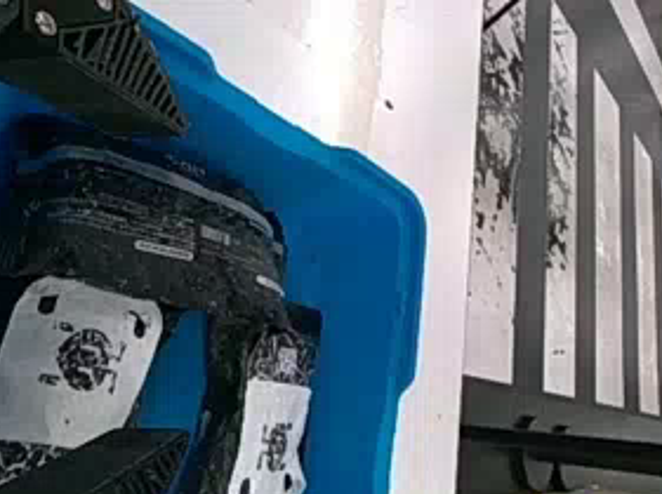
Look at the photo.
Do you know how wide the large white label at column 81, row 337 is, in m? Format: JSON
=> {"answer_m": 0.051}
